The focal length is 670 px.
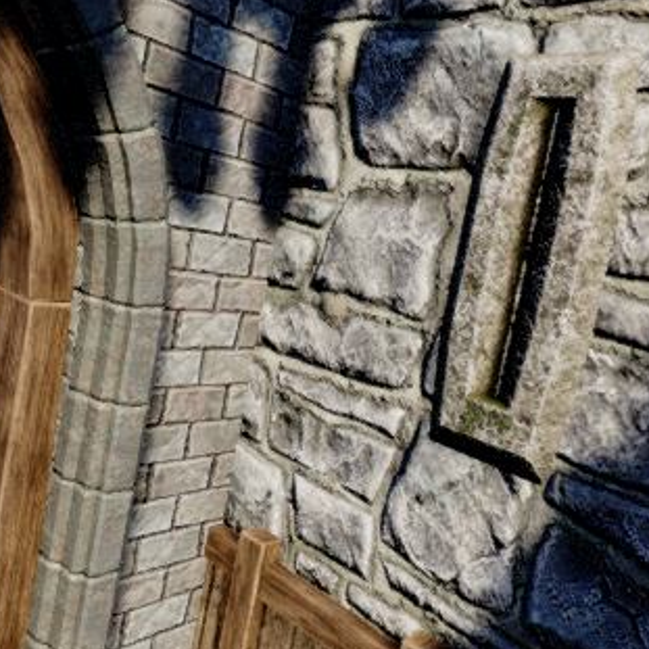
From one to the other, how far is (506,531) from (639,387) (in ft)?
2.46

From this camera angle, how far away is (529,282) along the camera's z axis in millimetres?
2431

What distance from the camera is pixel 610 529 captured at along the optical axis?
7.32 feet

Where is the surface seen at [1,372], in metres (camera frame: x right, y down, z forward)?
(-1.31, 0.19, 2.86)

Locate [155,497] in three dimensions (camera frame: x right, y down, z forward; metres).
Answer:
(-0.79, 0.82, 3.29)

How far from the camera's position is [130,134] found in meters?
2.47

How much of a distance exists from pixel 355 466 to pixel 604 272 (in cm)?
139

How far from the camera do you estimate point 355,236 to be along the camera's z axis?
3055 mm

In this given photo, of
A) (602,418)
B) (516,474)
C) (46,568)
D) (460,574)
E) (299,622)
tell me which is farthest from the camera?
(299,622)

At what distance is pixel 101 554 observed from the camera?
2821 mm

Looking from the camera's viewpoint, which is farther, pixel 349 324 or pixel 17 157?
pixel 349 324

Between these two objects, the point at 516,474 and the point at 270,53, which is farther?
the point at 270,53

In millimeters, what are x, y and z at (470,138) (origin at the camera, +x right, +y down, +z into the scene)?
(603, -759, 2647)

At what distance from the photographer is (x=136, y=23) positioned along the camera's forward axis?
8.72 ft

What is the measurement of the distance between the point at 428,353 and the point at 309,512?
1011 millimetres

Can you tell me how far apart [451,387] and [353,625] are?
3.71 feet

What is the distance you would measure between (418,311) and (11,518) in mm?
1867

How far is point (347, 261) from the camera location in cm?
309

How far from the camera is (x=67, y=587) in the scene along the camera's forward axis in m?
2.84

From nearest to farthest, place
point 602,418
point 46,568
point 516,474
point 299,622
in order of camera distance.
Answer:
point 602,418
point 516,474
point 46,568
point 299,622

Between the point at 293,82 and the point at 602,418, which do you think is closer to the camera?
the point at 602,418

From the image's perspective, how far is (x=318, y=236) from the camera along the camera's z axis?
10.6 feet

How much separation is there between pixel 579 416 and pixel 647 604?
0.63m
